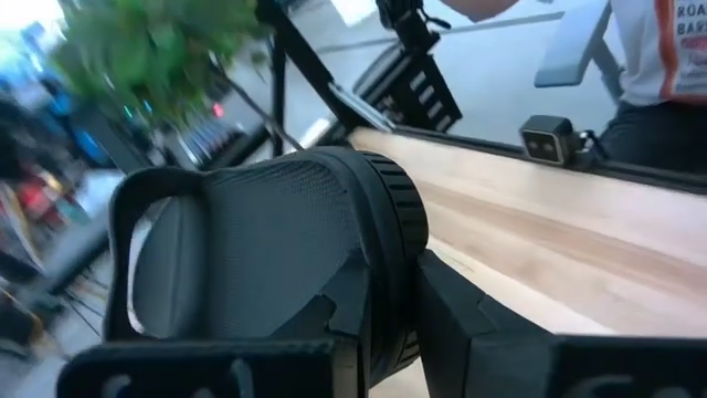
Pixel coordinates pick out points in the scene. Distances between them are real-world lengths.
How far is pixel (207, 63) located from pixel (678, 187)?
Approximately 48.3 cm.
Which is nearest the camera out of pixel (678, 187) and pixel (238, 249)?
Looks like pixel (238, 249).
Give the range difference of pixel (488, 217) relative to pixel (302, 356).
Pixel (488, 217) is farther by 40.4 cm.
